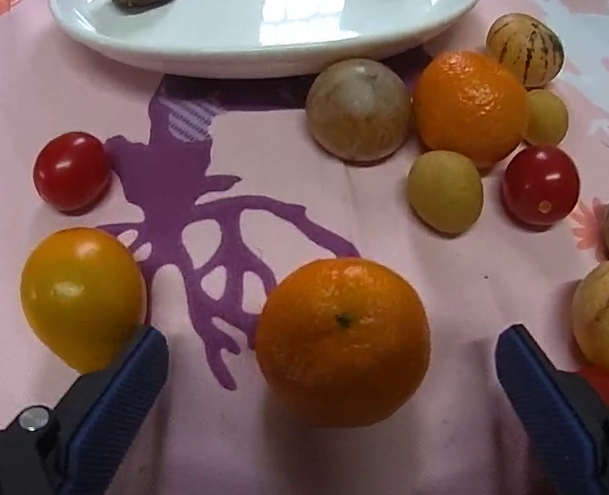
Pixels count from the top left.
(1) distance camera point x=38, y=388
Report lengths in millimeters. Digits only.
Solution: 116
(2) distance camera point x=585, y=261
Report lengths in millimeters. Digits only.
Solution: 142
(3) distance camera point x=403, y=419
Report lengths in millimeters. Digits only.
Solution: 117
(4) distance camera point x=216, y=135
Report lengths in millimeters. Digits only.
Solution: 165
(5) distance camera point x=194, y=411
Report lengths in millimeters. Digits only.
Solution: 118
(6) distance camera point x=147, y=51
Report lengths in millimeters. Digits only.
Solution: 145
